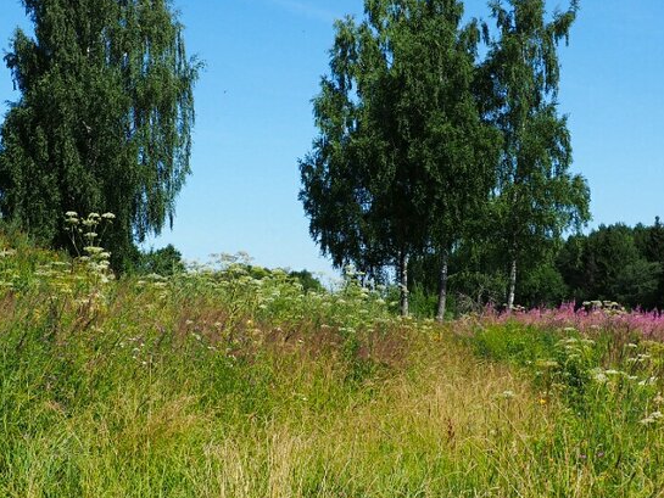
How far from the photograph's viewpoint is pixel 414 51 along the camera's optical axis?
2542 centimetres

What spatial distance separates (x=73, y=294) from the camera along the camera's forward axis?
24.5 ft

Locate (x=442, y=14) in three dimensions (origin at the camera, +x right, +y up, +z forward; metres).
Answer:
(3.14, 6.68, 27.88)

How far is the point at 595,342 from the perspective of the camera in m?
7.98

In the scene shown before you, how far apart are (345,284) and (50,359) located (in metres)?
6.97

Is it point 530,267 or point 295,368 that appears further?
point 530,267

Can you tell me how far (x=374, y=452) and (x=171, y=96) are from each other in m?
23.8

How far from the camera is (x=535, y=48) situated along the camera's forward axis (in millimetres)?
29690

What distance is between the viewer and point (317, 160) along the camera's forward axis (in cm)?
2980

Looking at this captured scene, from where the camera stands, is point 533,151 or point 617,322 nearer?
point 617,322

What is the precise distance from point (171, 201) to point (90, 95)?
410 cm

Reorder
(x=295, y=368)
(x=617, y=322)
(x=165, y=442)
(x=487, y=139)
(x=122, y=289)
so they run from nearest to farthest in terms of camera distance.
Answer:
(x=165, y=442)
(x=295, y=368)
(x=122, y=289)
(x=617, y=322)
(x=487, y=139)

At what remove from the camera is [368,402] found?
22.3 feet

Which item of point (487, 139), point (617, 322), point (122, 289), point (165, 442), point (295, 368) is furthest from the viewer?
point (487, 139)

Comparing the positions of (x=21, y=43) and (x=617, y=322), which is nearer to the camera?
(x=617, y=322)

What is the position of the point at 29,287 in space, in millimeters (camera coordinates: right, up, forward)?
(-2237, -288, 7225)

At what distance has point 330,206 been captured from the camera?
29240 mm

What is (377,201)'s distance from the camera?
26.7 m

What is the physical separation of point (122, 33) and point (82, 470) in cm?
2435

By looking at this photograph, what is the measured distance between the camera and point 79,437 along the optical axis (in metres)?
4.87

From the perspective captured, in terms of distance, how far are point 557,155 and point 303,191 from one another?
7745mm

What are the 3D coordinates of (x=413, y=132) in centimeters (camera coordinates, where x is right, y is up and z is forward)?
(211, 304, 2556)

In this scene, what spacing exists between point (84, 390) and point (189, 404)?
0.63m
